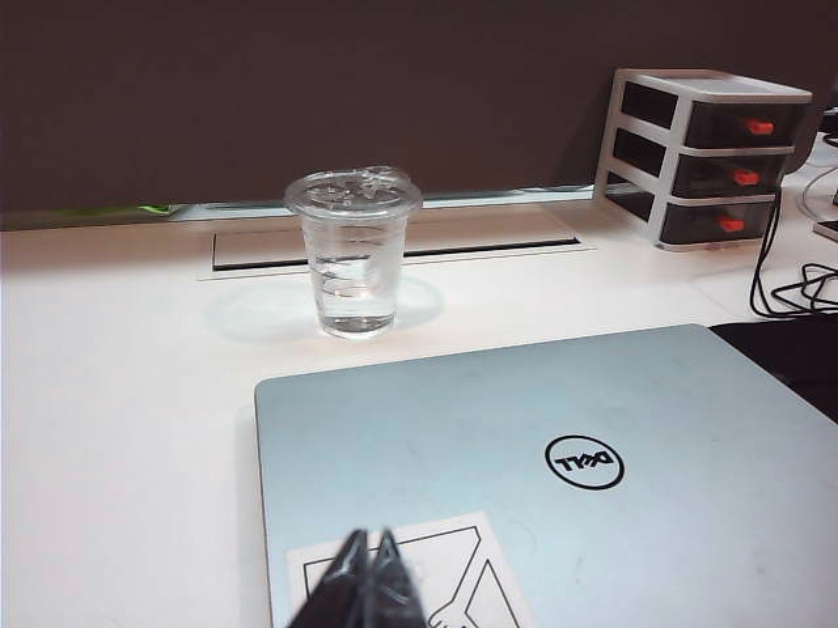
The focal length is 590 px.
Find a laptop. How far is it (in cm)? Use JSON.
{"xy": [650, 478], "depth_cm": 30.3}
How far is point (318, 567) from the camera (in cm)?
24.7
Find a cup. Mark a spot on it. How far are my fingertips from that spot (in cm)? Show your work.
Where the fingertips would meet: pixel (372, 553), depth ≈ 9.5 cm
Cup: pixel (354, 212), depth ≈ 38.7 cm
Forward = object depth − fingertip depth = 38.7 − 9.5 = 29.2 cm
Right of the fingertips ≈ -4.0 cm
Down from the fingertips ≈ -10.5 cm
Straight-line distance = √(forward² + right² + down²) = √(29.2² + (-4.0)² + (-10.5)²) = 31.3 cm
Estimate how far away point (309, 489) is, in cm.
28.5
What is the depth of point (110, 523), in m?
0.289
